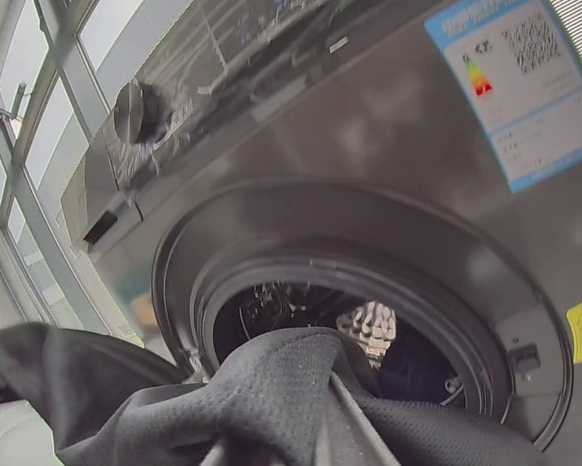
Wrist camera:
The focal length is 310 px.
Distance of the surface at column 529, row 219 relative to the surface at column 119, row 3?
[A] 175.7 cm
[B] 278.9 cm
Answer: A
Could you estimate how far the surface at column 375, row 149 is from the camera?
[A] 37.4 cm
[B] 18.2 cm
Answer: B
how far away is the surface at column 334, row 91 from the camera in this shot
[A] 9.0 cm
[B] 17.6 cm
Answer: B
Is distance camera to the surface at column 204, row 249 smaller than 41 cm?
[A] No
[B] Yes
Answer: B
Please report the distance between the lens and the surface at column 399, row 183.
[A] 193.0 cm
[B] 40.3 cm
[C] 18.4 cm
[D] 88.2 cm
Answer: C
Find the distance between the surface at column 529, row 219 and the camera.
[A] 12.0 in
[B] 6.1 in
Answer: B
